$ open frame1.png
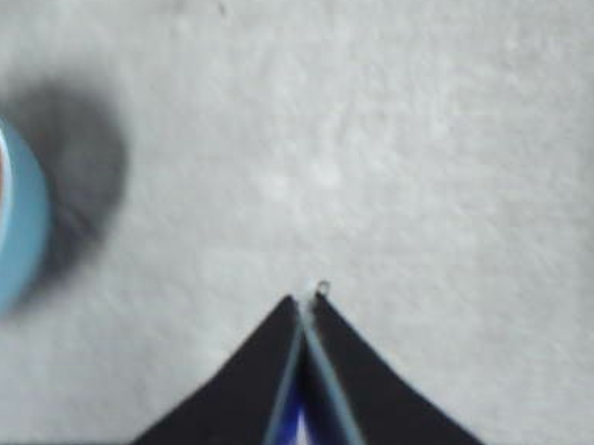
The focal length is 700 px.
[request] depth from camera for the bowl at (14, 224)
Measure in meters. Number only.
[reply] 0.292
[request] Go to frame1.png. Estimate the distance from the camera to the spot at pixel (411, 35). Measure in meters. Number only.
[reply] 0.304
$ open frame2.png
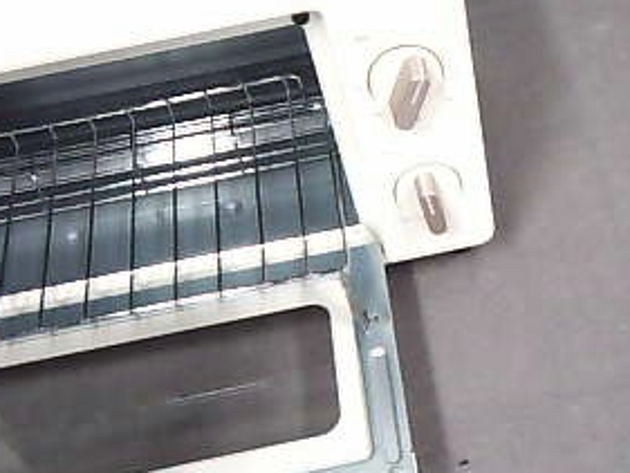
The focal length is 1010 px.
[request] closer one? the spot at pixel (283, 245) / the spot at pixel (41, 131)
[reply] spot at pixel (283, 245)
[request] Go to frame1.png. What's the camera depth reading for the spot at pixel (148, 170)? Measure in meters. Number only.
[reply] 0.338
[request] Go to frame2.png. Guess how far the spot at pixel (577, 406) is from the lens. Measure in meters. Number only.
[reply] 0.516
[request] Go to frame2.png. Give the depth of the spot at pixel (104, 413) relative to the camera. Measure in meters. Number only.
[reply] 0.577
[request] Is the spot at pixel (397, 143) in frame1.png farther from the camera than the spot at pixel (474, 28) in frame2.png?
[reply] No
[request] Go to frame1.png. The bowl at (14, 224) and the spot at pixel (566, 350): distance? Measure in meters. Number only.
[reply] 0.220
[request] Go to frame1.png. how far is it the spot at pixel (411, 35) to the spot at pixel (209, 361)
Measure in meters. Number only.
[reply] 0.166
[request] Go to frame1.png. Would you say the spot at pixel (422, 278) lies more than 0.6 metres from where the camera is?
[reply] No
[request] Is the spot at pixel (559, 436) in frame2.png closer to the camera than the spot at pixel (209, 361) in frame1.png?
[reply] No
